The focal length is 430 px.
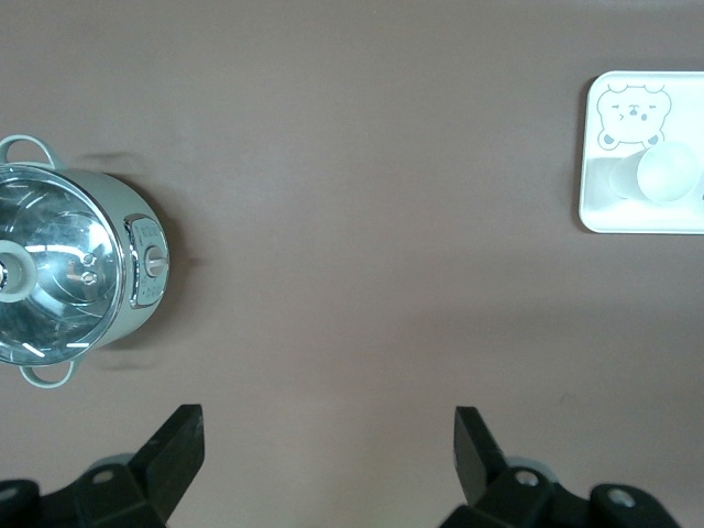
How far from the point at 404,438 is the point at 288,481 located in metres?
0.20

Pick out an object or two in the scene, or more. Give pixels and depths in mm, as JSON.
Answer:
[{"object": "tray", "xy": [616, 215], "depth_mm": 607}]

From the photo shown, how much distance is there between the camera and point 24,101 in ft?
2.00

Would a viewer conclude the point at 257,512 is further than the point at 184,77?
Yes

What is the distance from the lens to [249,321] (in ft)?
2.12

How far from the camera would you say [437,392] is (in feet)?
2.14

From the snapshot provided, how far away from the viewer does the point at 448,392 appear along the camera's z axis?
0.65 metres

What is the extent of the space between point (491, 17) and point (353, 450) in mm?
665

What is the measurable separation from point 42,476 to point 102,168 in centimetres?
50.6

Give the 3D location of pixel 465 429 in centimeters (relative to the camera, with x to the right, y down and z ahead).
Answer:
(3.5, 5.1, 13.5)

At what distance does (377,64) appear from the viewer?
1.947ft

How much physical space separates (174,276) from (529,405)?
57.5 cm

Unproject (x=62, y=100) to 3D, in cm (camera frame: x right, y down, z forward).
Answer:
(-42.2, -24.2, 60.8)

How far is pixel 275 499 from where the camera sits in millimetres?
681

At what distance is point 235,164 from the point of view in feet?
2.02

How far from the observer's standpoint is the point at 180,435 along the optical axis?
13.0 centimetres

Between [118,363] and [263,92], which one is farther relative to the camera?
[118,363]

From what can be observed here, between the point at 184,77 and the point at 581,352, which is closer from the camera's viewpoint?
the point at 184,77
